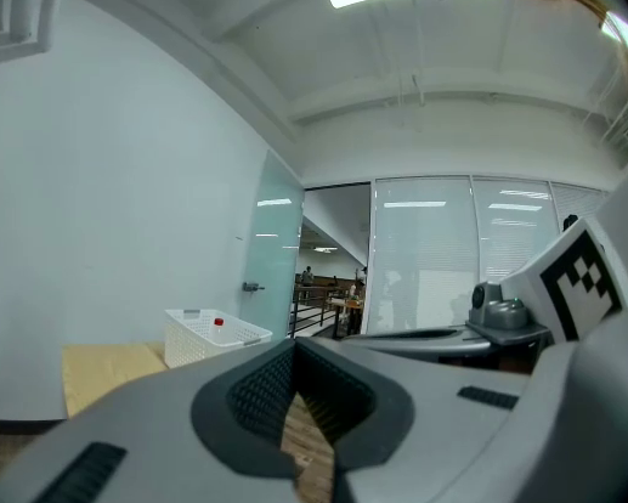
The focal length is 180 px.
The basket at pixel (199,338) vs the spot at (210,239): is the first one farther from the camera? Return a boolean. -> False
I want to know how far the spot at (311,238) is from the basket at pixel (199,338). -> Roughly 389.9 centimetres
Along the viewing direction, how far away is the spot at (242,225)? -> Roughly 155.3 centimetres
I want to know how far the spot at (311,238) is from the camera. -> Roughly 429.4 centimetres
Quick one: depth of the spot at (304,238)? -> Roughly 428.3 centimetres
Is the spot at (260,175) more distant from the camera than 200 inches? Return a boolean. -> False
